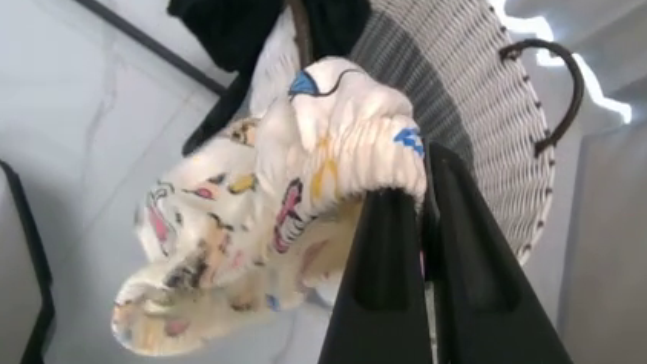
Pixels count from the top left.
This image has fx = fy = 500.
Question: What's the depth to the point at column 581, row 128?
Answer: 139.2cm

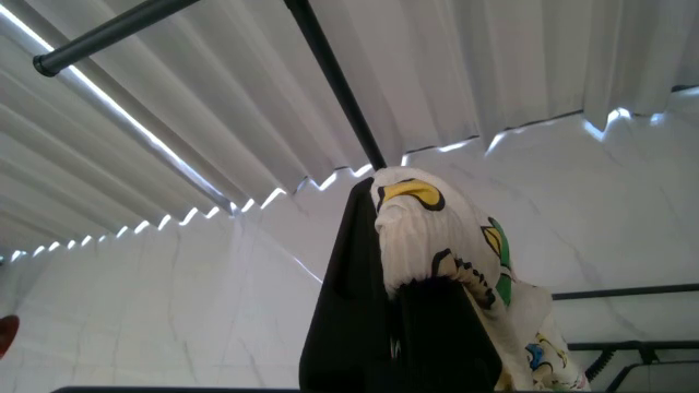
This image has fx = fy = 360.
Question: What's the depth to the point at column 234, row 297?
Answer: 157.8cm

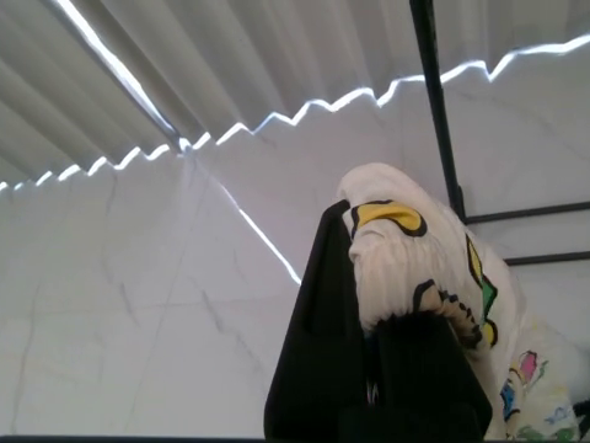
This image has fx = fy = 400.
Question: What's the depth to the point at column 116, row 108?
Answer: 175.1cm

